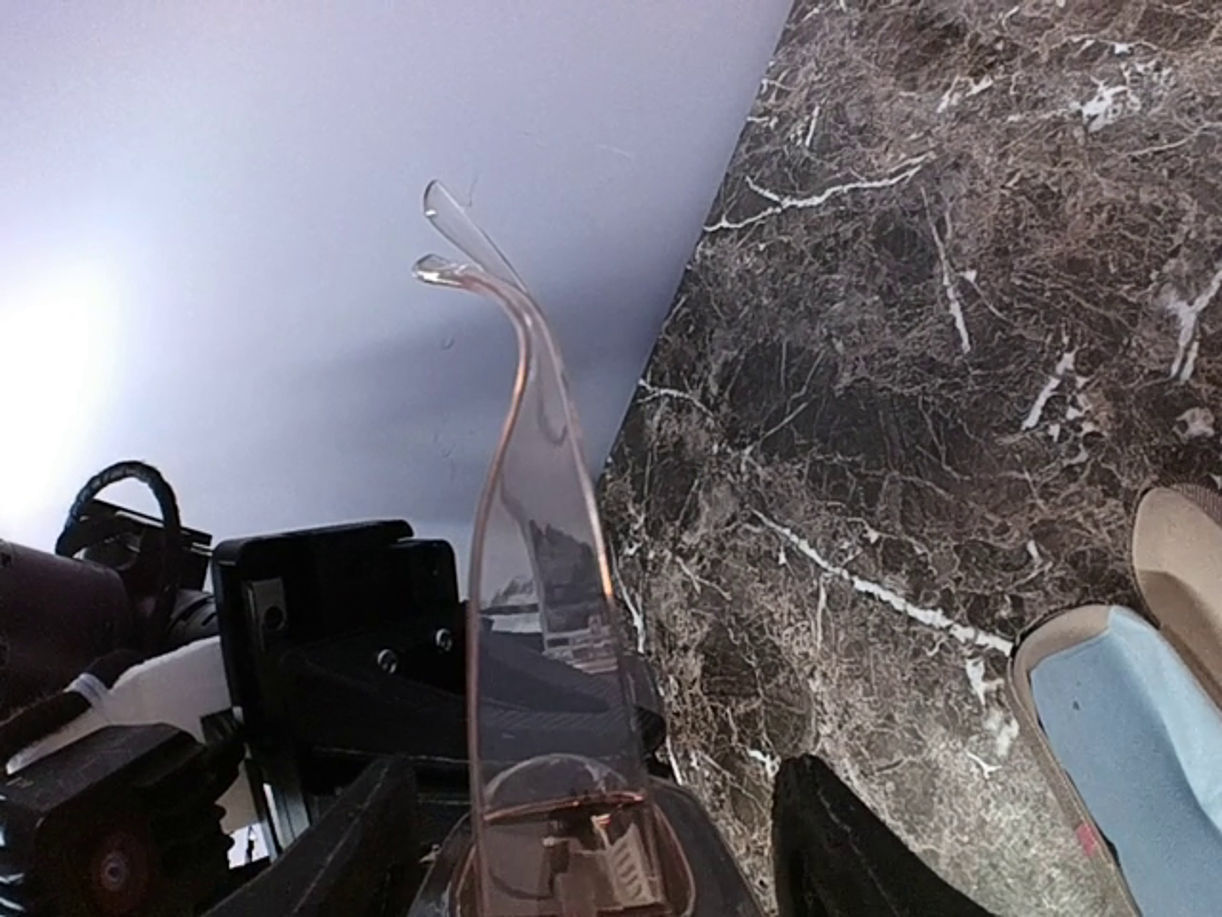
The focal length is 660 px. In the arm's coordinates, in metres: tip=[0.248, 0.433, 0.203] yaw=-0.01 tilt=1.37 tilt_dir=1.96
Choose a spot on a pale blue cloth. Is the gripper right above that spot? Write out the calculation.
Pale blue cloth: pixel (1131, 721)
Going straight down, the gripper lands at: (1037, 779)
Error right in the picture ≈ 0.023 m
Error up in the picture ≈ 0.009 m
Picture right, in the arm's axes = (cos(yaw), sin(yaw)) = (cos(-0.01), sin(-0.01)) = (1.000, -0.010)
Picture up, in the arm's axes = (-sin(yaw), cos(yaw)) = (0.010, 1.000)
Move = error right * picture right + error up * picture up = 0.023 * (1.000, -0.010) + 0.009 * (0.010, 1.000) = (0.023, 0.009) m
Target = tip + move = (0.248, 0.433) + (0.023, 0.009) = (0.271, 0.442) m
Length of the move = sqrt(0.023^2 + 0.009^2) = 0.025 m
Lined up (within 0.02 m)? 0.025 >= 0.02, so no
